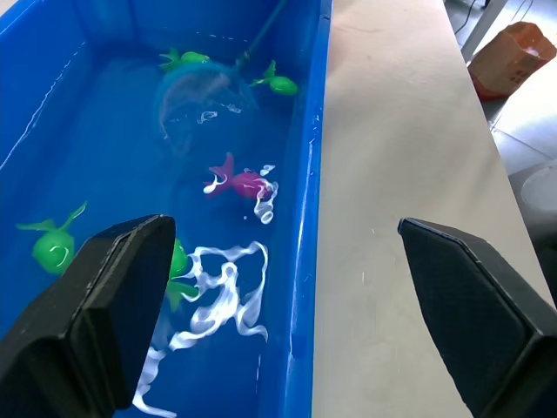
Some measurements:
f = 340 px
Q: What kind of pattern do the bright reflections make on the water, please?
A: Wavy, squiggly white lines
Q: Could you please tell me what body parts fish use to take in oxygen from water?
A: Most fish use their gills to take in oxygen from water.
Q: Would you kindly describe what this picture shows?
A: Two dark gripper fingers are held above a blue container of water with small green and pink fish-shaped toys in it, next to a pale flat surface.
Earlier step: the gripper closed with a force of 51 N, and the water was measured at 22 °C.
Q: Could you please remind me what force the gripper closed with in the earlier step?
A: The gripper closed with a force of 51 N.
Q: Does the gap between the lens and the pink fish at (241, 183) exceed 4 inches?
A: Yes.
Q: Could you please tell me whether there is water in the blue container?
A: Yes, there is.
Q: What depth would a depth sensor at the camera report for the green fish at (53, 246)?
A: ~5.8 inches.
